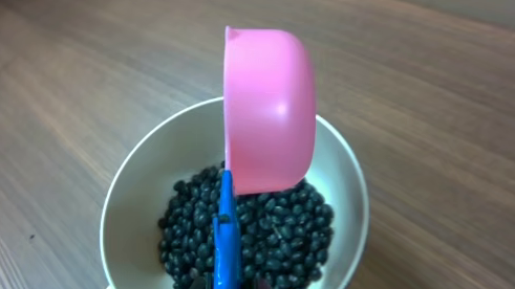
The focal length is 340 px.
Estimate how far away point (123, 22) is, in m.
0.513
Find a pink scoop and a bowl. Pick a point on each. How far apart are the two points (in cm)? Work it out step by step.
Pink scoop: pixel (269, 73), depth: about 12.9 cm
Bowl: pixel (179, 149), depth: about 26.9 cm
Difference in the image plane: about 5.9 cm
Depth difference = 26.9 - 12.9 = 14.0 cm
Straight-line distance = sqrt(difference in the image plane^2 + depth difference^2) = sqrt(5.9^2 + 14.0^2) = 15.2 cm
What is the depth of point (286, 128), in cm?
13.0
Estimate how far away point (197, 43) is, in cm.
44.4
